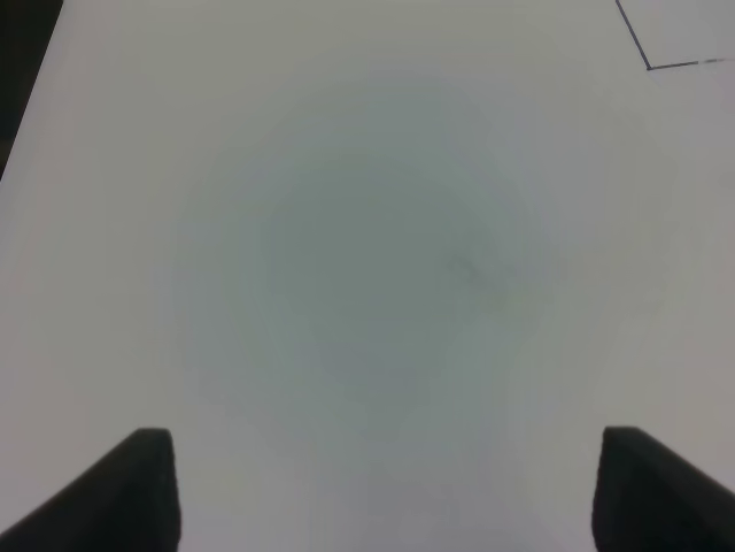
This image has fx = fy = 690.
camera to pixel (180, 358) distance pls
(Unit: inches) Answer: about 16.0 inches
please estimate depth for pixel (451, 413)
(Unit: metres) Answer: about 0.380 metres
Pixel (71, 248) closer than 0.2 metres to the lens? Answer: no
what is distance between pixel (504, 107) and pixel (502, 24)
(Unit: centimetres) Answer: about 8.6 centimetres
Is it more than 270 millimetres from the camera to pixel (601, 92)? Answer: yes
